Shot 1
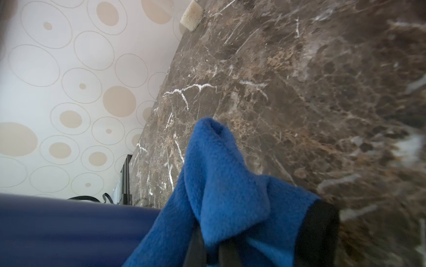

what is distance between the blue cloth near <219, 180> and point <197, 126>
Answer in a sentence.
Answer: The segment joining the blue cloth near <219, 180> and point <197, 126> has a length of 31 millimeters.
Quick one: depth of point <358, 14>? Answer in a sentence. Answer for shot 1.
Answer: The estimated depth of point <358, 14> from the camera is 121 millimeters.
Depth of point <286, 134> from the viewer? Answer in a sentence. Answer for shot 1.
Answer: By my estimate, point <286, 134> is 136 millimeters from the camera.
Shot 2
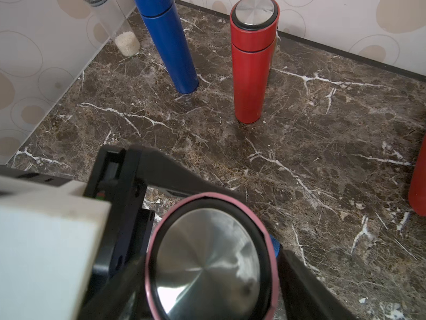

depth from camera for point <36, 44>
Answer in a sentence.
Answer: The depth at point <36, 44> is 496 millimeters.
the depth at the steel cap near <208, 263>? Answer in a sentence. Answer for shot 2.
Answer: Seen from the camera, the steel cap near <208, 263> lies at a depth of 81 millimeters.
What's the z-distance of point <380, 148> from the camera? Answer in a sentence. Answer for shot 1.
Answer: Seen from the camera, point <380, 148> lies at a depth of 89 millimeters.
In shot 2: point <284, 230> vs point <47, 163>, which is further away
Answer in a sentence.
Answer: When point <284, 230> and point <47, 163> are compared by camera distance, the farther is point <47, 163>.
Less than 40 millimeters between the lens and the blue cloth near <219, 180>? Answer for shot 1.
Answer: No.
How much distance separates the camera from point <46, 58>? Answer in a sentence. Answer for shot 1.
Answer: The camera's distance to point <46, 58> comes out to 474 millimeters.
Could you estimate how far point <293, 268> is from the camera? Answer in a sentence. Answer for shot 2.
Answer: Measured from the camera, point <293, 268> is 78 millimeters away.
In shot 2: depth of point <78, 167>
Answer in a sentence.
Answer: Relative to the camera, point <78, 167> sits at a depth of 459 millimeters.
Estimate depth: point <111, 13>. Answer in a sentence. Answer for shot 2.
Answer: Point <111, 13> lies at roughly 445 millimeters from the camera.
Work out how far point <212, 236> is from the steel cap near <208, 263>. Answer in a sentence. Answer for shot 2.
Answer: The Euclidean distance from point <212, 236> to the steel cap near <208, 263> measures 10 millimeters.
